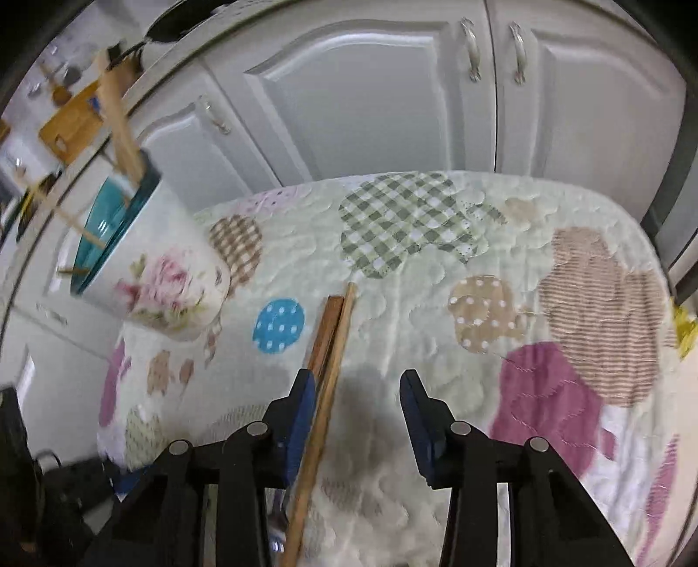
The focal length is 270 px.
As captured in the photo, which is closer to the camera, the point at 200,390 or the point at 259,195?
the point at 200,390

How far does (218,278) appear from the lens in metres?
0.21

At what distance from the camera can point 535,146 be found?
1.074 feet

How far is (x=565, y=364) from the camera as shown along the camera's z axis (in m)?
0.12

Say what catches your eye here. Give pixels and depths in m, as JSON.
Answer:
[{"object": "chopstick", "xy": [324, 392], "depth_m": 0.151}, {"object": "brown fork handle", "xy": [324, 327], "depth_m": 0.173}]

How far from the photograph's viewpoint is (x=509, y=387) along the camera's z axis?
12.4 cm

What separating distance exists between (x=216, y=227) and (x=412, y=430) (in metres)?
0.29

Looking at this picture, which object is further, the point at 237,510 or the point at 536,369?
the point at 536,369

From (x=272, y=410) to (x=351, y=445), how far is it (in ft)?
0.23

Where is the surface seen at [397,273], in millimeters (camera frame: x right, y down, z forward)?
(30, -24, 177)

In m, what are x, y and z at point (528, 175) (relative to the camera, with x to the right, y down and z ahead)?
(0.343, -0.259, 0.389)

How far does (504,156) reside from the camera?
1.217 feet

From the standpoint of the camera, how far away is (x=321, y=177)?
0.51m

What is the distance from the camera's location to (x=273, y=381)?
169mm

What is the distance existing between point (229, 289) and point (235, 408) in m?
0.11

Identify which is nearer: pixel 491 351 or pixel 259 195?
pixel 491 351

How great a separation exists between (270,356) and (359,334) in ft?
0.21

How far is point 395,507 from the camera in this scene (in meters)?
0.11
